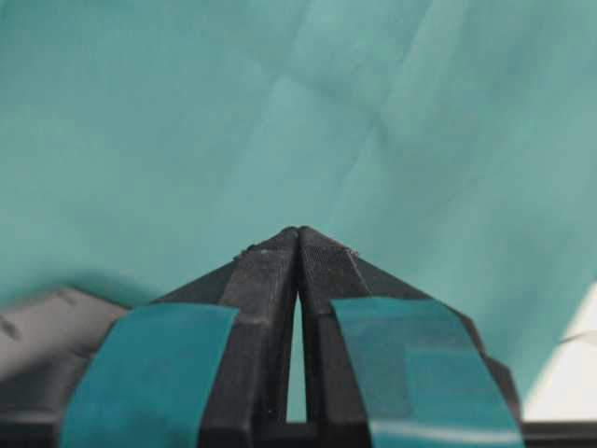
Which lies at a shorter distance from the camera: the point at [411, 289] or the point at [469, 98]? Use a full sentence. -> Between the point at [411, 289] and the point at [469, 98], the lens is nearest to the point at [411, 289].
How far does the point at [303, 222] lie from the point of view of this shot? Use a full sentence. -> The distance between the lens and the point at [303, 222] is 16.5 in.
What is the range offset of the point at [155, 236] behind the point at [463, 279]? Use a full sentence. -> The extra depth of the point at [155, 236] over the point at [463, 279] is 11.1 in.
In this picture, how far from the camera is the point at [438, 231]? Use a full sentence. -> The point at [438, 231] appears at a camera distance of 17.5 in.
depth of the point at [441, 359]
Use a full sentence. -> The point at [441, 359] appears at a camera distance of 3.5 in.
